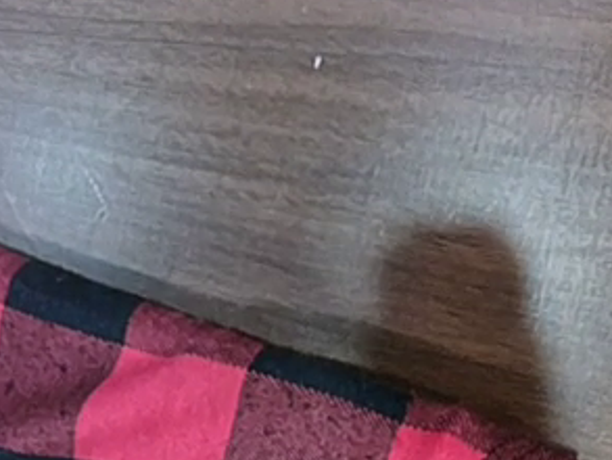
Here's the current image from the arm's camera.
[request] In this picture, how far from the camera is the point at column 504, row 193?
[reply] It's 16.7cm away.
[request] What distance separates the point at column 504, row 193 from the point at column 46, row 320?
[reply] It's about 12.2cm.
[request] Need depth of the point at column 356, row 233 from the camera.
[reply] 17.4cm, roughly.
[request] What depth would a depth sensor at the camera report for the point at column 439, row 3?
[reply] Maybe 17.4cm.
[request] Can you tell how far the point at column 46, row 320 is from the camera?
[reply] About 18.0cm from the camera.
